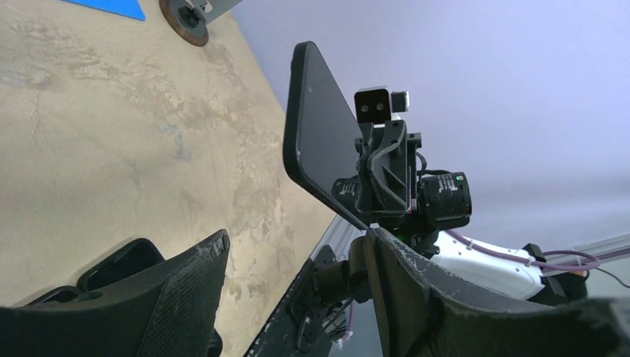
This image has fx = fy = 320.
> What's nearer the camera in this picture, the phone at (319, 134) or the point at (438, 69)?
The phone at (319, 134)
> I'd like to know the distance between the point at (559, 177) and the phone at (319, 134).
691 millimeters
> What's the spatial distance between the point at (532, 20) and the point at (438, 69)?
176 millimeters
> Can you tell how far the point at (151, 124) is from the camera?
390 millimeters
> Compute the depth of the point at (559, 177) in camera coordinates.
647 millimeters
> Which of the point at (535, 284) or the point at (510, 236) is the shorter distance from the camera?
The point at (535, 284)
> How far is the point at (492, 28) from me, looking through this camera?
604 millimeters
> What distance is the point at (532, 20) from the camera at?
580 millimeters
